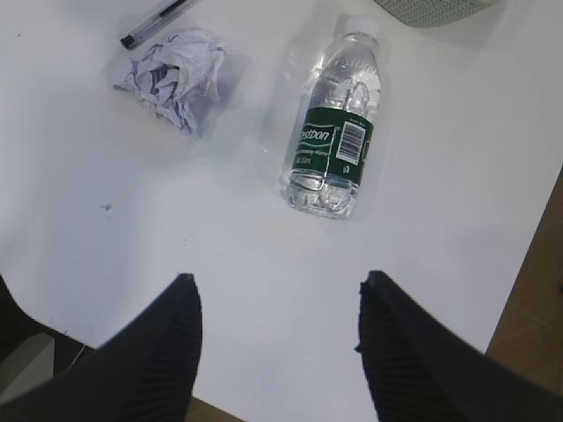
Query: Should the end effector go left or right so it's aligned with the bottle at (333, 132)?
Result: Right
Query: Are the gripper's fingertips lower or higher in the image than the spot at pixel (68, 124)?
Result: Lower
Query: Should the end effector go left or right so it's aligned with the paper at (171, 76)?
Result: Left
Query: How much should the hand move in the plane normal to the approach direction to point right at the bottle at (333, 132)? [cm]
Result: 4.9cm to the right, 2.4cm down
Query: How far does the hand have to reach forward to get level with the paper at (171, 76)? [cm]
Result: 22.7cm
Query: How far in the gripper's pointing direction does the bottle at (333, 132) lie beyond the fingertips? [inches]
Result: 9.2in
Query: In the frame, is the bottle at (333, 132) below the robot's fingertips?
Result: No
